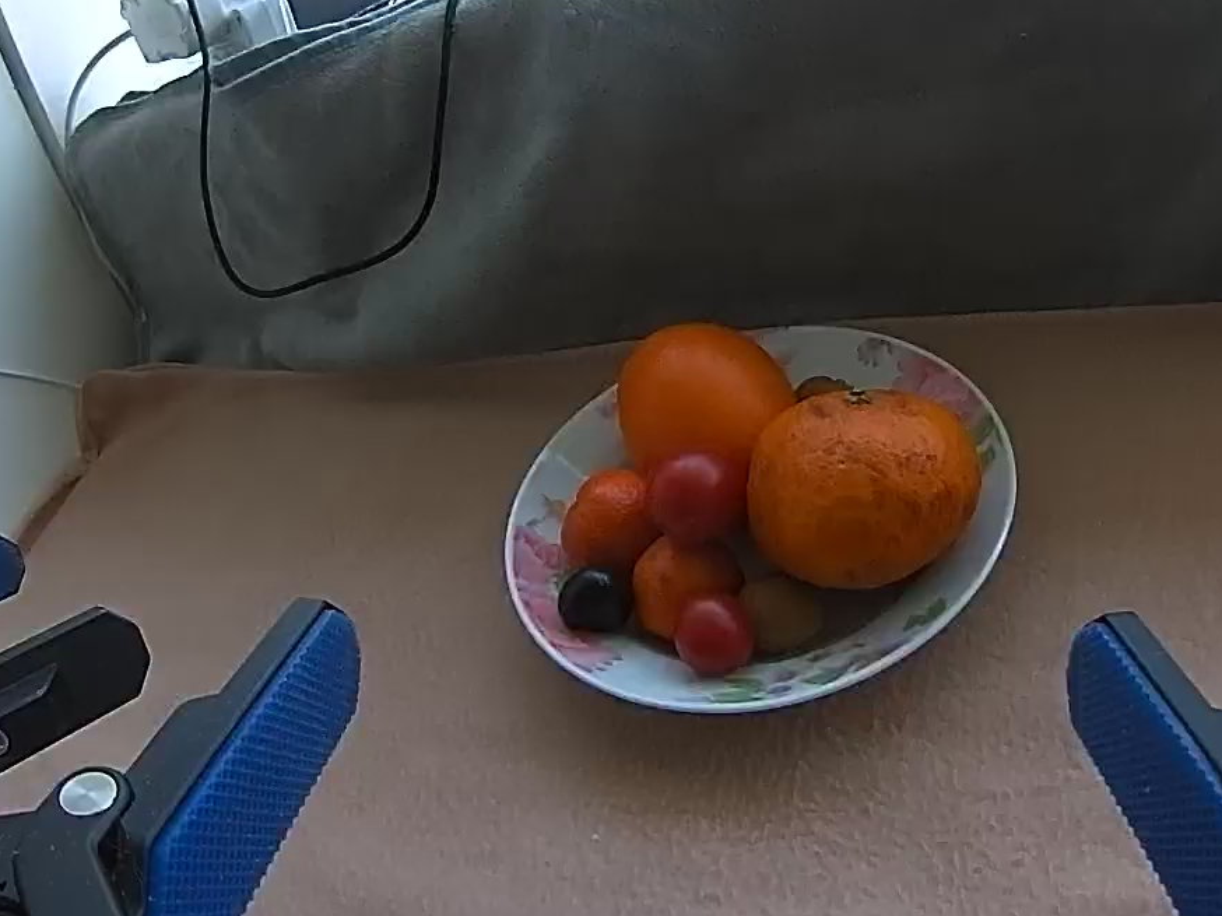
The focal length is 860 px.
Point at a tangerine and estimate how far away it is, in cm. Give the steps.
Location: (868, 478)
Edge pixels: (748, 490), (979, 490)
Apparent size = 979 - 748 = 231 px
True size ≈ 6.7 cm
Depth = focal length * true size / apparent size = 860 * 6.7 / 231 = 24.9 cm
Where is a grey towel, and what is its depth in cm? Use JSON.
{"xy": [1117, 88], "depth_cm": 27.9}
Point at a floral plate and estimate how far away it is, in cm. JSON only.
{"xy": [884, 624], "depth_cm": 24.6}
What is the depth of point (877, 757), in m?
0.23
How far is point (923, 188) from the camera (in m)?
0.32
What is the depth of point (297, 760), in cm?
8.8
